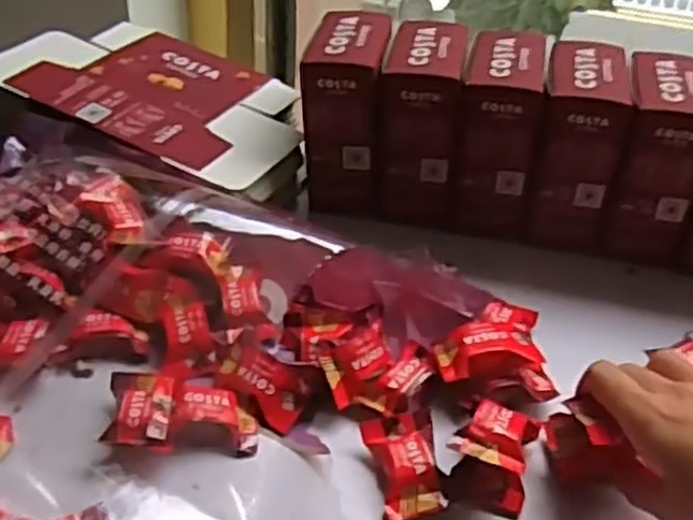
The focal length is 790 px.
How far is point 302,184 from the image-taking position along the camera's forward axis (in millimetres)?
604

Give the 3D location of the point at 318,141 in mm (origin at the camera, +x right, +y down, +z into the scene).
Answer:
(-20, -85, 563)

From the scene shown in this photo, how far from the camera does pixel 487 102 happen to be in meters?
0.516

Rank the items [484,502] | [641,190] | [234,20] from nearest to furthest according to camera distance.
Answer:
[484,502] < [641,190] < [234,20]

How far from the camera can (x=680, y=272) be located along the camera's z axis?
560mm

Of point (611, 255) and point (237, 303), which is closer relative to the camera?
point (237, 303)

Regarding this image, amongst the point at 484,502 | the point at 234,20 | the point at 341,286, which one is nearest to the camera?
the point at 484,502

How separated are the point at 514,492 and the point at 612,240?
0.739 ft

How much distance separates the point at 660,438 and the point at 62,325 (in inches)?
13.22

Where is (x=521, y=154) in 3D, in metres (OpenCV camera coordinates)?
(0.119, -0.072, 0.533)

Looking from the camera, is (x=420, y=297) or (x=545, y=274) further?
(x=545, y=274)

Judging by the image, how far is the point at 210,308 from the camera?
48.7cm

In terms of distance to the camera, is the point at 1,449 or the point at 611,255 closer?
the point at 1,449

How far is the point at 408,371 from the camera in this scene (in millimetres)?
452

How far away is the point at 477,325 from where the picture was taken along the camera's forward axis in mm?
464

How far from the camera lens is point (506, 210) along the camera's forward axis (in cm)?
56.4

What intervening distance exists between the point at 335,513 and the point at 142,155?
0.904 ft

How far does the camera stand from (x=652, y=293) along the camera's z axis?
55.4cm

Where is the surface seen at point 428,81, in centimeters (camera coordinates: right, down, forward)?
(5.3, -11.7, 51.5)

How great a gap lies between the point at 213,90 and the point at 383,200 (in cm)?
15.4

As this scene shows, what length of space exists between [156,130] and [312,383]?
0.227 meters

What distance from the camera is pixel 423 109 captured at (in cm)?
52.8

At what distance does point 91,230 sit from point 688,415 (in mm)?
314
